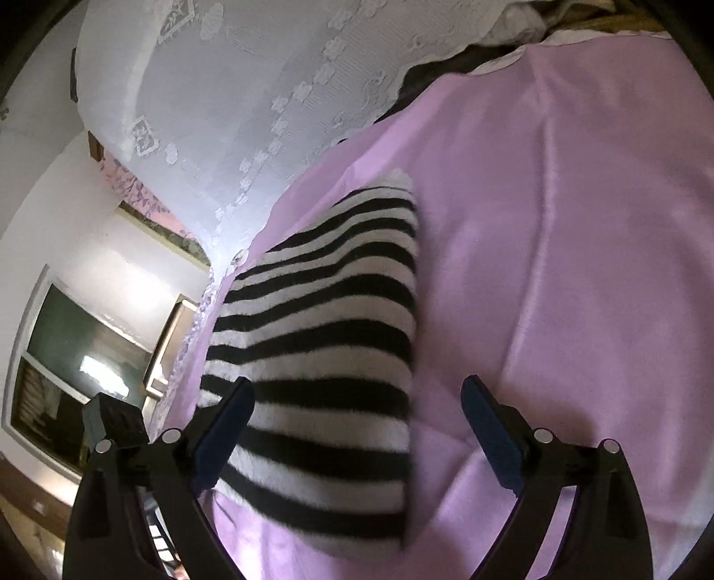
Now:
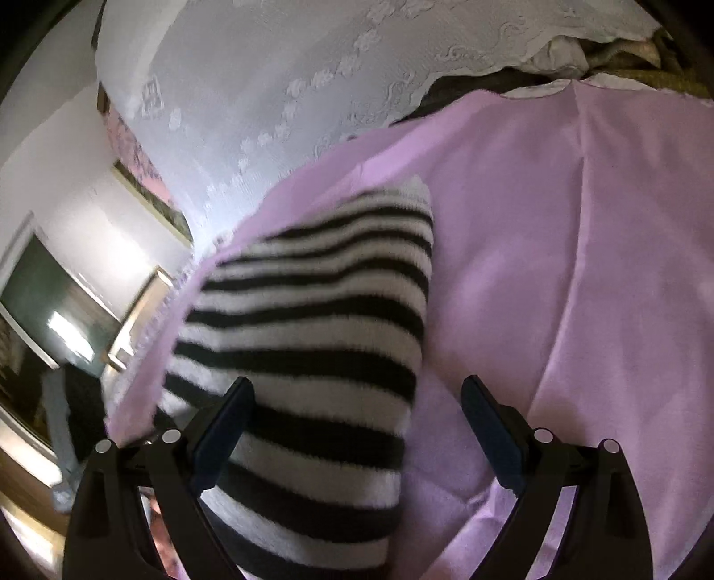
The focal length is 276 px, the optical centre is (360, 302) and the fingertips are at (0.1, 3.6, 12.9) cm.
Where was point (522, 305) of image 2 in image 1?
[498, 265]
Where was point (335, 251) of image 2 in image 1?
[333, 247]
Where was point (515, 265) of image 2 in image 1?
[490, 230]
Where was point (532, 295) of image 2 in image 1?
[506, 255]
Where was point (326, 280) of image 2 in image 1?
[328, 272]
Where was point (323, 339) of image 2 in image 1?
[328, 320]
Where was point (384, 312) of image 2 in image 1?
[377, 289]
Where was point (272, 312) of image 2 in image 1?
[286, 306]
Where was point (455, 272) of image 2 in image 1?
[438, 248]
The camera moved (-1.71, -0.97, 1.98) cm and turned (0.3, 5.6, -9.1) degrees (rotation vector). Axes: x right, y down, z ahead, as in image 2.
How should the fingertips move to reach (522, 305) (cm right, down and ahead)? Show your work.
Same point in image 1: (498, 265)
Lens distortion: too large to triangulate
Estimated depth ≈ 11.2 cm
Right of the camera ≈ 7.5 cm
Down from the camera ≈ 0.2 cm
Offset = (right, down, depth) - fingertips = (7.5, 0.2, 11.2) - (0.1, 3.6, 12.9) = (7.4, -3.4, -1.7) cm
Would closing now pinch that exact spot? no
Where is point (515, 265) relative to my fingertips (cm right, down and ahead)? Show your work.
Same point in image 1: (490, 230)
Lens distortion: too large to triangulate
Estimated depth ≈ 12.9 cm
Right of the camera ≈ 8.2 cm
Down from the camera ≈ -1.9 cm
Offset = (right, down, depth) - fingertips = (8.2, -1.9, 12.9) - (0.1, 3.6, 12.9) = (8.1, -5.5, 0.0) cm
Would closing now pinch that exact spot? no
